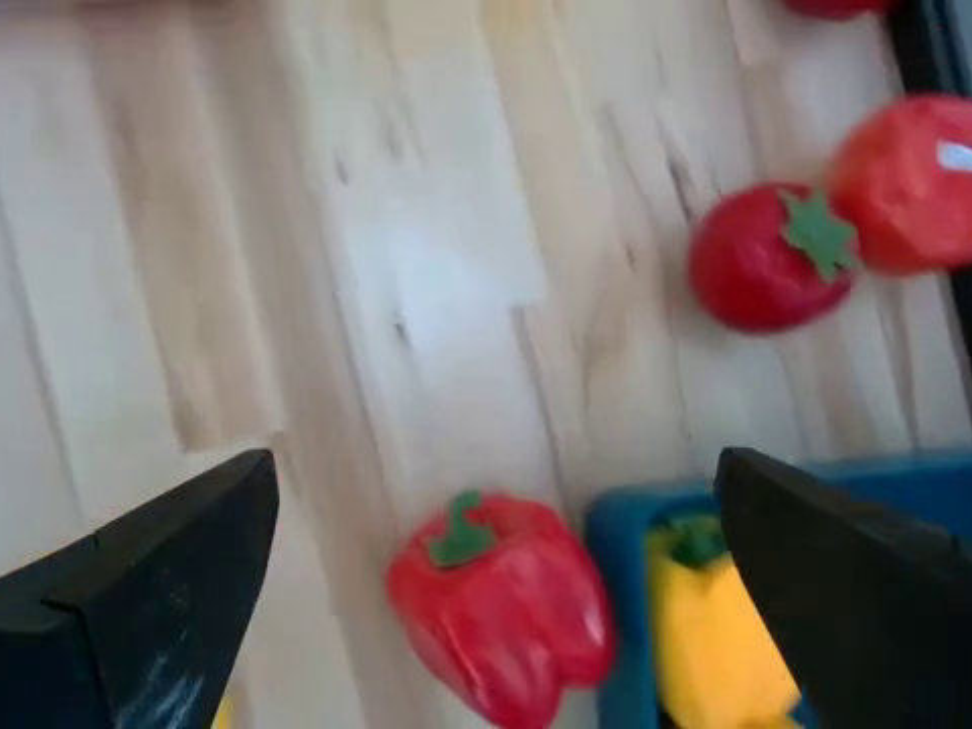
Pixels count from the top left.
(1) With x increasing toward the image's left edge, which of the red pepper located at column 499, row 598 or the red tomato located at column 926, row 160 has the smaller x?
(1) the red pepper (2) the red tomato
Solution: 2
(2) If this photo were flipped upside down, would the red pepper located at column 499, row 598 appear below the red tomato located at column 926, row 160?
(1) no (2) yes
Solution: 1
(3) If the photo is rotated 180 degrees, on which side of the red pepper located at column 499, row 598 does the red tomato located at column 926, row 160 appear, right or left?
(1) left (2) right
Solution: 1
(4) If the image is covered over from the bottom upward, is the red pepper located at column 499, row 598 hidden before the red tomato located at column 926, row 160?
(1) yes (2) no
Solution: 1
